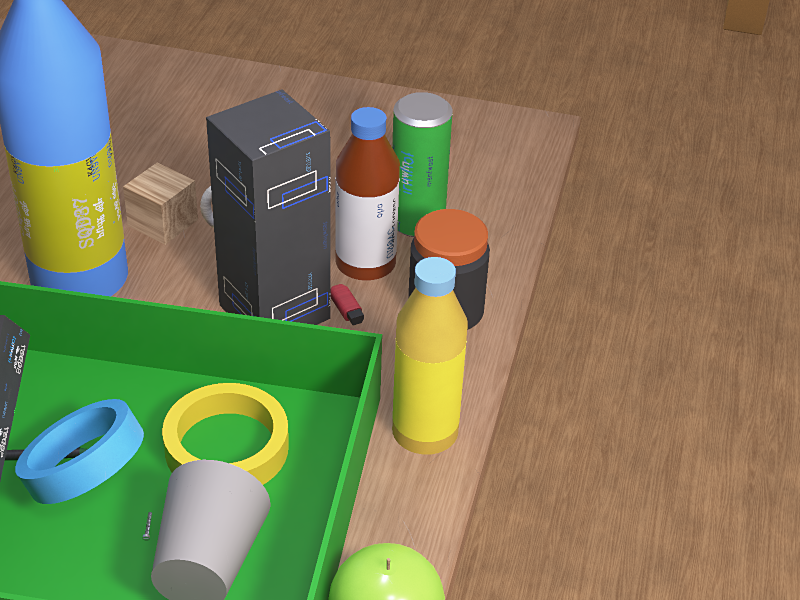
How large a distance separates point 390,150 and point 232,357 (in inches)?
8.91

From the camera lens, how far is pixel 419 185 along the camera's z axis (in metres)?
1.312

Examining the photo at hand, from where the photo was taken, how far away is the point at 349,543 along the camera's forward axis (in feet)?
3.565

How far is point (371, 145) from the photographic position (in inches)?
48.30

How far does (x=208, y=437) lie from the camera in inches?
45.60

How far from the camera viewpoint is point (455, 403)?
44.53 inches

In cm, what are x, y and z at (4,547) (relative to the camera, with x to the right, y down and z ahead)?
(-29.5, 18.5, 107.0)

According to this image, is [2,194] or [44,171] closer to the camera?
[44,171]

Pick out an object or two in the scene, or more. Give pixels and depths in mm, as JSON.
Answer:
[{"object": "bottle", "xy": [429, 361], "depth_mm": 1085}, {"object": "cup", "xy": [207, 529], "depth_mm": 1002}]

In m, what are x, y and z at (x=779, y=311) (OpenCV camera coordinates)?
(0.588, 0.018, 2.221)

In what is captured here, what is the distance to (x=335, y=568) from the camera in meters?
1.053

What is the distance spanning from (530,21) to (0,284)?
183.7cm

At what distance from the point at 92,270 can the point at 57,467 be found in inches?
9.96

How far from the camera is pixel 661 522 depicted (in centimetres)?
190.3

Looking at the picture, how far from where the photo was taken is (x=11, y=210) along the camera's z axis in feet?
4.495

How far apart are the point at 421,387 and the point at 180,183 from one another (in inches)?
14.28

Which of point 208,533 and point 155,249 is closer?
point 208,533

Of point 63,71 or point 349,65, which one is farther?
point 349,65
